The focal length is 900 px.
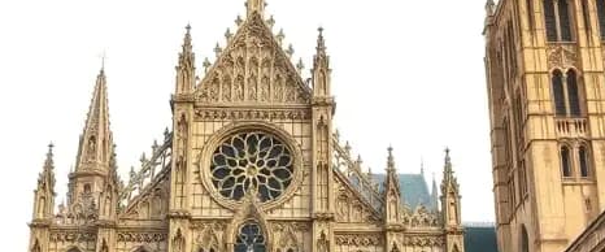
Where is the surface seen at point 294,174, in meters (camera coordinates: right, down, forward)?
(-0.42, 2.34, 42.89)

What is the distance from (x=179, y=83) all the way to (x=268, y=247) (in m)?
9.37

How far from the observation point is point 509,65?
2401 inches

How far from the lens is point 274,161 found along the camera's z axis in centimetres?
4332

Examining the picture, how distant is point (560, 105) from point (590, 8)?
6.92m

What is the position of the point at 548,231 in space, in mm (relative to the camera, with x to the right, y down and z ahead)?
(13667, 5931, 50865)

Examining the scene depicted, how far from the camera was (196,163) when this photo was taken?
140ft

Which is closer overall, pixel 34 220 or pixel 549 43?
pixel 34 220

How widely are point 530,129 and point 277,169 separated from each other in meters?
18.4

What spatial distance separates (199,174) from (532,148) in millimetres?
21377

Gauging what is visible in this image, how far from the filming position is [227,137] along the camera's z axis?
43.6m

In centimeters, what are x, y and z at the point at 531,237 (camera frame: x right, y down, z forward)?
(1316, 643, 5250)

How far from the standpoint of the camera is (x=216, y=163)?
43089 mm

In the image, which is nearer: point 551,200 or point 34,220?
point 34,220

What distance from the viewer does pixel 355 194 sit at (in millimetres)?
42643

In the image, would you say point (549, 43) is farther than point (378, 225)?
Yes

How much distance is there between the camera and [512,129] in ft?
196

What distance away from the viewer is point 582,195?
52221 millimetres

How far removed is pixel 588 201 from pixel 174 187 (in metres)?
24.6

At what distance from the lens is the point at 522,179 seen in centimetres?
5638

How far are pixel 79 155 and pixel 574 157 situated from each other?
33104 millimetres
